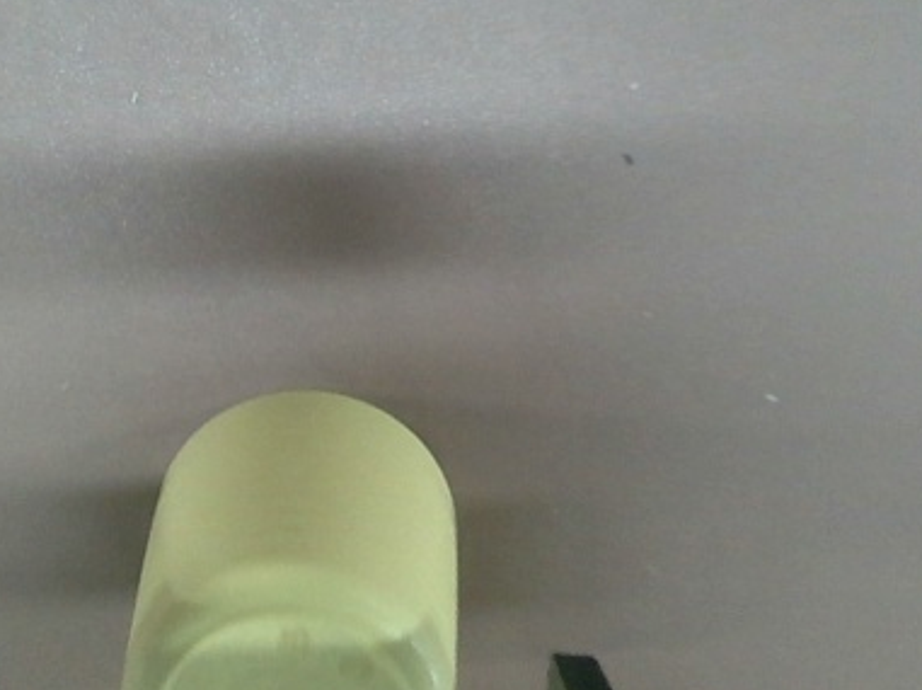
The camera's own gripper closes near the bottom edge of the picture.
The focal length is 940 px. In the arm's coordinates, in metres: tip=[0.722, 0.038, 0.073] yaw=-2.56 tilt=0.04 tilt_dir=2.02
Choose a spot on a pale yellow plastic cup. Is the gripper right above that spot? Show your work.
Pale yellow plastic cup: pixel (291, 652)
Spot straight below the gripper: (280, 676)
Offset right in the picture: about 0.003 m
Offset up in the picture: about 0.011 m
Picture right, in the arm's axes = (cos(yaw), sin(yaw)) = (cos(-2.56), sin(-2.56)) = (-0.836, -0.549)
Picture up, in the arm's axes = (-sin(yaw), cos(yaw)) = (0.549, -0.836)
Move = offset right * picture right + offset up * picture up = 0.003 * (-0.836, -0.549) + 0.011 * (0.549, -0.836) = (0.004, -0.011) m
Goal = tip + move = (0.722, 0.038) + (0.004, -0.011) = (0.726, 0.027) m
Distance to move = sqrt(0.004^2 + (-0.011)^2) = 0.012 m
Lined up (within 0.02 m)? 0.012 < 0.02, so yes
